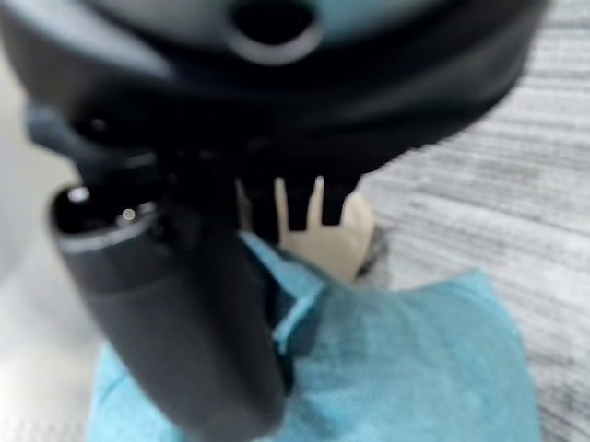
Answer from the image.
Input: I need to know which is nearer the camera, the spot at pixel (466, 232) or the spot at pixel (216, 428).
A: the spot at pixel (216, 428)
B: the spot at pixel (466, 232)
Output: A
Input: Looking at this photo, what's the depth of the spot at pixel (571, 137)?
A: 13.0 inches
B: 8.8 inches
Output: A
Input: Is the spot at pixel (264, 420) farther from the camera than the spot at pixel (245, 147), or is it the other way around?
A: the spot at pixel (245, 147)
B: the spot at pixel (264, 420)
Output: B
